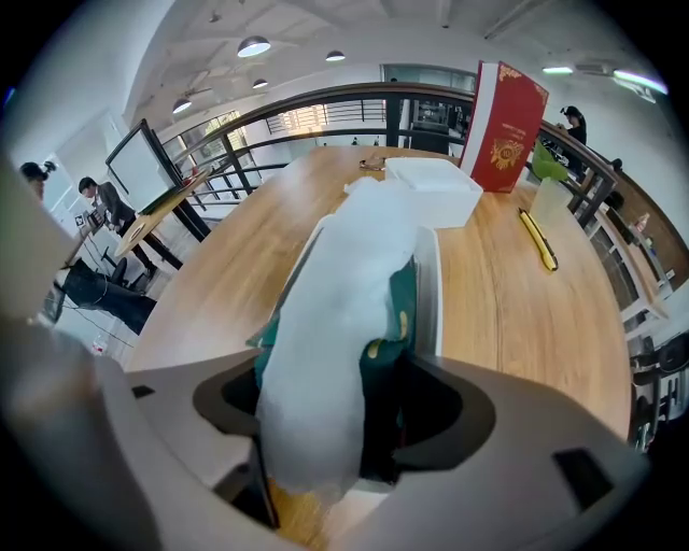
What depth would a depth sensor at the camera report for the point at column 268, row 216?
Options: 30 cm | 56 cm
30 cm

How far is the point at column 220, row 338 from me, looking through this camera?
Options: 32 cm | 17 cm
17 cm

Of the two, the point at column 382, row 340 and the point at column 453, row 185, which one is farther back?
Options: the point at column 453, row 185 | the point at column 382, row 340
the point at column 453, row 185

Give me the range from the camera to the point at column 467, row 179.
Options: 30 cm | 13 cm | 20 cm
20 cm

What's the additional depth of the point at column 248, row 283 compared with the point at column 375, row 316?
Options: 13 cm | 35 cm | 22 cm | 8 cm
13 cm

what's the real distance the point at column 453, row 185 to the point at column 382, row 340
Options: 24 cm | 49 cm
24 cm

